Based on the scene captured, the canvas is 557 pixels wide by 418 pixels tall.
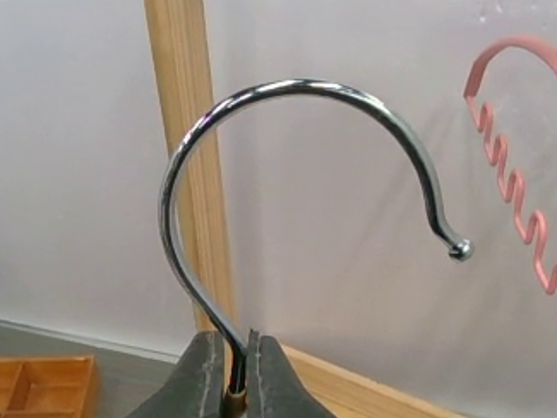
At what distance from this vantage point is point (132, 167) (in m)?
0.75

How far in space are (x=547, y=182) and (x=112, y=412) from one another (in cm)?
54.8

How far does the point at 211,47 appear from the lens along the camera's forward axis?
65.2 centimetres

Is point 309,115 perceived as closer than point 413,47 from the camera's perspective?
No

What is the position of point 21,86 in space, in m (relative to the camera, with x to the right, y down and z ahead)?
(-0.280, -0.133, 0.731)

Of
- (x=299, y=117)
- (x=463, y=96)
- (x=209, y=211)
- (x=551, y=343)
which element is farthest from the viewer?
(x=551, y=343)

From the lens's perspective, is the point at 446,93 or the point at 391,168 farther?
the point at 391,168

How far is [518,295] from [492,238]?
0.07 meters

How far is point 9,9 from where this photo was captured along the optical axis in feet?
2.25

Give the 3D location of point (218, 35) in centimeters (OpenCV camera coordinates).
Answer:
(-5.7, -16.2, 64.4)

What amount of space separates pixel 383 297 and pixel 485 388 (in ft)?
0.55

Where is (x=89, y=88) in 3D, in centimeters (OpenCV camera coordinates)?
(-19.8, -12.6, 70.9)

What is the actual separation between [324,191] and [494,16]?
9.00 inches

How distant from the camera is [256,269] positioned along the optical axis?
779 millimetres

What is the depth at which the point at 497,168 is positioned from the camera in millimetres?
635

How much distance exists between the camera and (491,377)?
30.29 inches

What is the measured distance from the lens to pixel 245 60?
2.133 feet

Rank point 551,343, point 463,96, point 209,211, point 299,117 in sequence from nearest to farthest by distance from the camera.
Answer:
point 209,211 → point 463,96 → point 299,117 → point 551,343

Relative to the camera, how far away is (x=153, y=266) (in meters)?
0.82

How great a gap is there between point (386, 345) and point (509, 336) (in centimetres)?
13.7

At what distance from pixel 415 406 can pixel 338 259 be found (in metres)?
0.18

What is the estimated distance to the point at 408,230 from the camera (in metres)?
0.70
